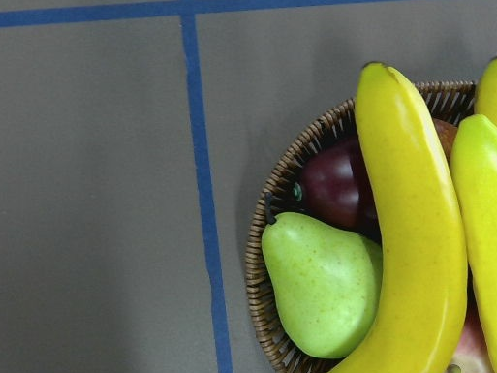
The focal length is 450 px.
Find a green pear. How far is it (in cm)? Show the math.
Location: (326, 268)
Edges: (295, 344), (334, 226)
Size in the image = sqrt((334 - 295)^2 + (344 - 226)^2) = 124 px
True size ≈ 7.0 cm
Depth = focal length * true size / size in the image = 450 * 7.0 / 124 = 25.4 cm
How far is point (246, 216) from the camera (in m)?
0.310
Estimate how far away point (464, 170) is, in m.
0.216
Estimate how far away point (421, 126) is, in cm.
21.3
